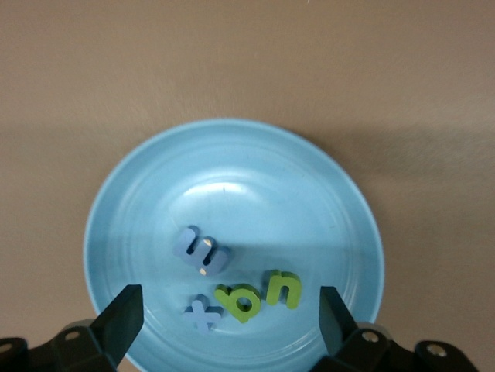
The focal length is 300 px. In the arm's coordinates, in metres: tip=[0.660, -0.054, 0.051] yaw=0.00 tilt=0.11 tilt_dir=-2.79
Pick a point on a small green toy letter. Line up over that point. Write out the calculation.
Small green toy letter: pixel (227, 296)
Where the gripper would land: (243, 265)
Error right in the picture ≈ -0.011 m
Error up in the picture ≈ -0.021 m
Picture right, in the arm's axes = (cos(yaw), sin(yaw)) = (cos(0.00), sin(0.00)) = (1.000, 0.000)
Picture up, in the arm's axes = (-sin(yaw), cos(yaw)) = (0.000, 1.000)
Move = error right × picture right + error up × picture up = -0.011 × (1.000, 0.000) + (-0.021) × (0.000, 1.000) = (-0.011, -0.021) m
Target = tip + move = (0.660, -0.054) + (-0.011, -0.021) = (0.649, -0.075) m
Distance to move = √((-0.011)² + (-0.021)²) = 0.024 m
Already lined up (within 0.02 m)? 0.024 ≥ 0.02, so no
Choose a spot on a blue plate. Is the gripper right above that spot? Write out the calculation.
Blue plate: pixel (260, 190)
Where the gripper would land: (243, 265)
Error right in the picture ≈ 0.013 m
Error up in the picture ≈ 0.055 m
Picture right, in the arm's axes = (cos(yaw), sin(yaw)) = (cos(0.00), sin(0.00)) = (1.000, 0.000)
Picture up, in the arm's axes = (-sin(yaw), cos(yaw)) = (0.000, 1.000)
Move = error right × picture right + error up × picture up = 0.013 × (1.000, 0.000) + 0.055 × (0.000, 1.000) = (0.013, 0.055) m
Target = tip + move = (0.660, -0.054) + (0.013, 0.055) = (0.673, 0.001) m
Distance to move = √(0.013² + 0.055²) = 0.057 m
Lined up (within 0.02 m)? 0.057 ≥ 0.02, so no
